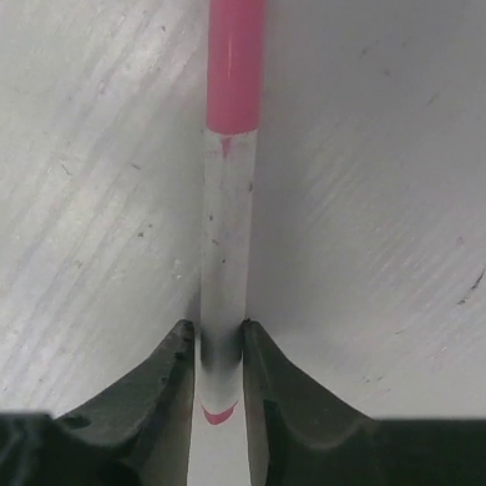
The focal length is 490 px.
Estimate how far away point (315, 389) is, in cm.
9.2
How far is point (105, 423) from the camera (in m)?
0.073
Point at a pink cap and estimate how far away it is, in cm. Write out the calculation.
Position in the image: (237, 6)
Opposite edges: (208, 59), (261, 61)
Apparent span = sqrt((261 - 208)^2 + (61 - 59)^2) = 53 px
Actual span: about 1.2 cm
Distance = focal length * actual span / apparent span = 490 * 1.2 / 53 = 11.1 cm
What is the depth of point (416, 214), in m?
0.131
